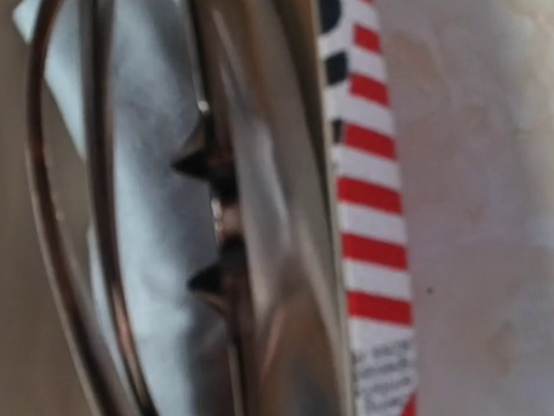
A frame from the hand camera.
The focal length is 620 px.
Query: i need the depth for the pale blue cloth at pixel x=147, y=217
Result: 12.5 cm.
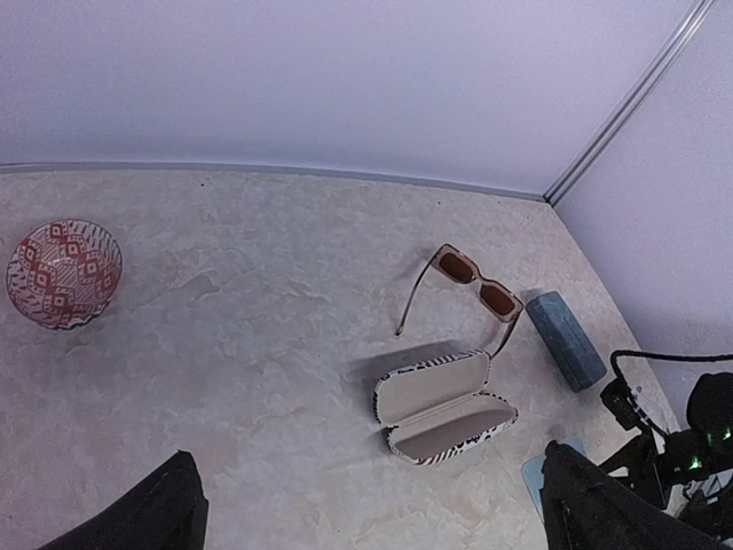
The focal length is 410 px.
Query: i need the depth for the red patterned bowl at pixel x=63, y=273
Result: 32.9 cm.
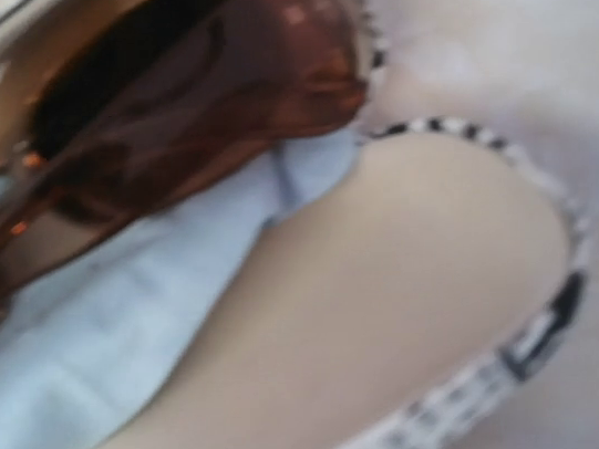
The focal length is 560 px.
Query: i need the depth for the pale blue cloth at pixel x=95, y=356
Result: 9.8 cm.
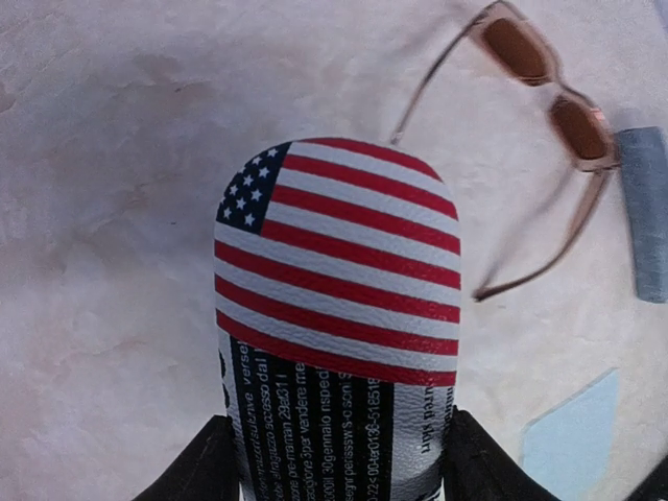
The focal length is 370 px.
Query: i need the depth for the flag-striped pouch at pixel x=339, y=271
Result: 7.4 cm.
